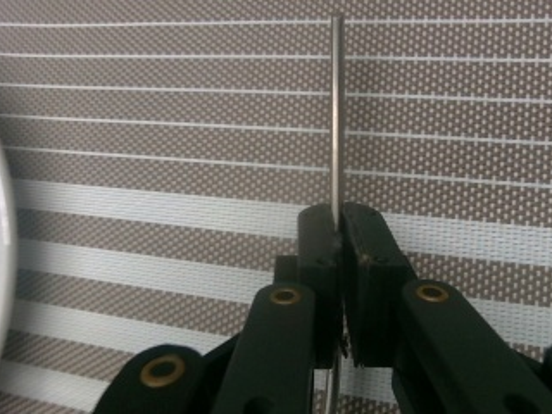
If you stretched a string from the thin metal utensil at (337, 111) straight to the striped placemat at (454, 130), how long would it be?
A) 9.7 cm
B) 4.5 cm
B) 4.5 cm

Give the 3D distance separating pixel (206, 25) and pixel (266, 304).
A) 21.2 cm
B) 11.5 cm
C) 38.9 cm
B) 11.5 cm

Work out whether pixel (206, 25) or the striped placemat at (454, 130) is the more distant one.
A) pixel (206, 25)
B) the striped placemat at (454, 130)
A) pixel (206, 25)

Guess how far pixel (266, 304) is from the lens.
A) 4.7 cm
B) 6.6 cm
B) 6.6 cm

